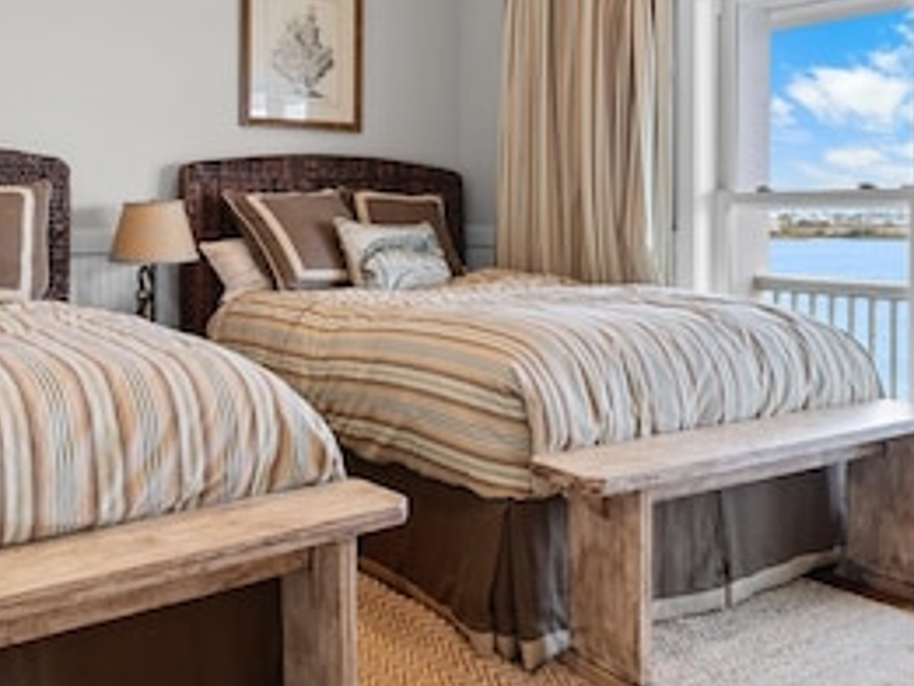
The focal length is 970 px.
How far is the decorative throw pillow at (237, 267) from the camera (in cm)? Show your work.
Endpoints: (200, 244), (274, 291)
Physical size ≈ 33.7 cm
Size in pixels = sqrt((274 - 200)^2 + (291 - 244)^2) = 88 px
Distance from the camera = focal length * physical size / size in pixels = 970 * 33.7 / 88 = 371.5 cm
